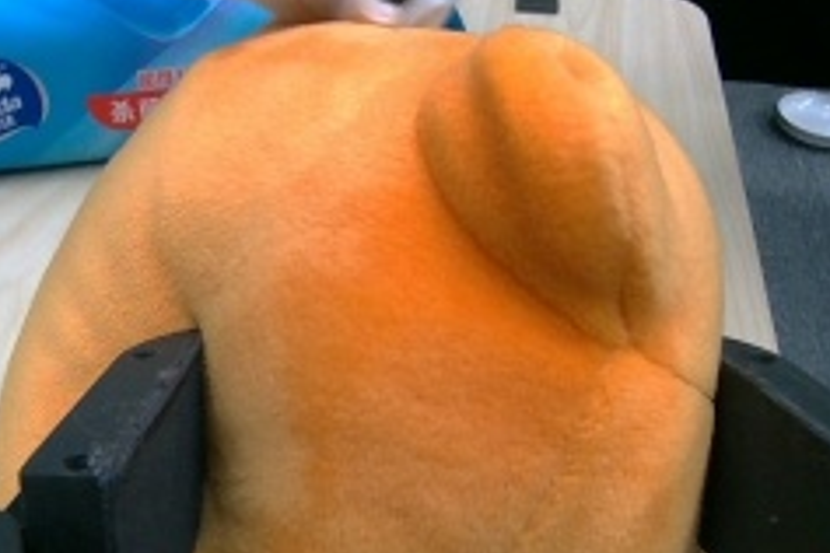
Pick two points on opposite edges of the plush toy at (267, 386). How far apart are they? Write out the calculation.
Physical size ≈ 8.7 cm
Edge pixels: (5, 386), (712, 386)
Apparent size = 712 - 5 = 707 px
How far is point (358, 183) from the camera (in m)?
0.082
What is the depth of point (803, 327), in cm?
111.2
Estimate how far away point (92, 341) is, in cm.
9.5
